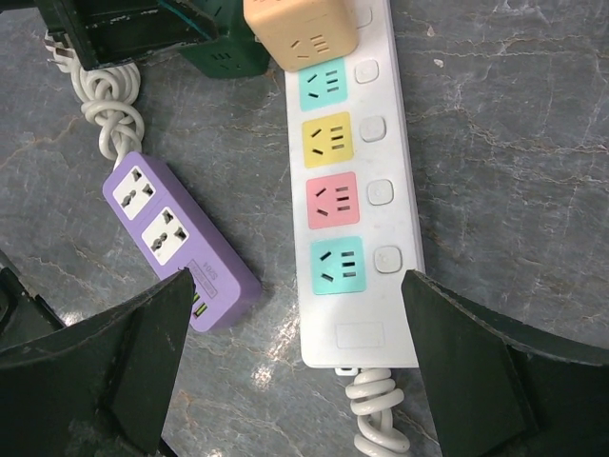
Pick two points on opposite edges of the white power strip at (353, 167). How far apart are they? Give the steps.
Real span ≈ 20.0 cm
Edge pixels: (347, 56), (366, 367)
Apparent span = √((366 − 347)² + (367 − 56)²) = 312 px
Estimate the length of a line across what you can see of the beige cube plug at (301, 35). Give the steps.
Real span ≈ 6.3 cm
Edge pixels: (256, 35), (357, 35)
Apparent span = 357 − 256 = 101 px
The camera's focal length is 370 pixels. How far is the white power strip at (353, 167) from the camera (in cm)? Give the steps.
Depth = focal length × real span / apparent span = 370 × 20.0 / 312 = 23.7 cm
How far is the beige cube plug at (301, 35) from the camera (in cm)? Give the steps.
Depth = focal length × real span / apparent span = 370 × 6.3 / 101 = 23.1 cm
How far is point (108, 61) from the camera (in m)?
0.232
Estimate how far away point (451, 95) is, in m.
0.251
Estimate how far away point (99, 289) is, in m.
0.346
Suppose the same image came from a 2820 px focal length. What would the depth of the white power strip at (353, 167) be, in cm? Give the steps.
Depth = focal length × real span / apparent span = 2820 × 20.0 / 312 = 180.8 cm
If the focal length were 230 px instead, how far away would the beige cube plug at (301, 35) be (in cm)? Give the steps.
Depth = focal length × real span / apparent span = 230 × 6.3 / 101 = 14.3 cm
